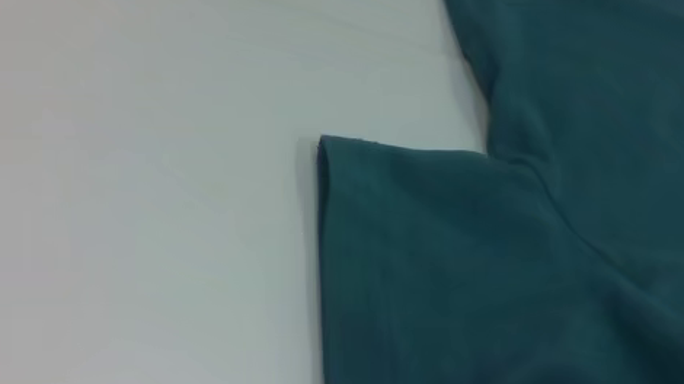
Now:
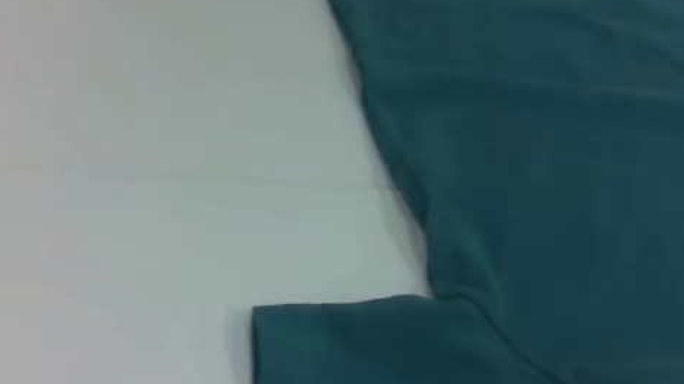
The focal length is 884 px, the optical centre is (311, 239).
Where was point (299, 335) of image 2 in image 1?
[365, 168]
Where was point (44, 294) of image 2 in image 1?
[122, 81]
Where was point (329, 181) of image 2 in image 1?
[402, 37]
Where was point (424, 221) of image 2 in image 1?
[490, 92]
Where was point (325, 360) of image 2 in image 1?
[388, 195]
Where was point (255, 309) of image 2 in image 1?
[324, 137]
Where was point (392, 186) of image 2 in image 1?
[461, 55]
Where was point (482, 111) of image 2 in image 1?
[555, 3]
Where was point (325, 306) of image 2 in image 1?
[391, 148]
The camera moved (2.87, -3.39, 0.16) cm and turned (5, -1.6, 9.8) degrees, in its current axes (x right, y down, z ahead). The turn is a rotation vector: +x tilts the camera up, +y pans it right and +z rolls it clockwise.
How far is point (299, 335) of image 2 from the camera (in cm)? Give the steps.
Match in image 1: (365, 168)
Lens distortion: small
Corrected for the turn = (365, 168) rotated by (-5, 1.6, -9.8) degrees = (383, 235)
Parallax in y = 235 − 335 = -100 px
Pixels from centre = 235 − 239 = -4 px
Depth = (focal length × move down − pixels from centre × move ahead) ÷ parallax = (884 × (-3.39) − (-4) × 0.16) ÷ (-100) = (-2996.76 − (-0.64)) ÷ (-100) = -2996.12 ÷ (-100) = 30.0 cm
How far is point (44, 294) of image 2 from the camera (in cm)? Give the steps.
Match in image 1: (122, 81)
Lens distortion: small
Corrected for the turn = (122, 81) rotated by (-5, 1.6, -9.8) degrees = (132, 192)
Parallax in y = 192 − 294 = -102 px
Pixels from centre = 192 − 239 = -47 px
Depth = (focal length × move down − pixels from centre × move ahead) ÷ parallax = (884 × (-3.39) − (-47) × 0.16) ÷ (-102) = (-2996.76 − (-7.52)) ÷ (-102) = -2989.24 ÷ (-102) = 29.3 cm
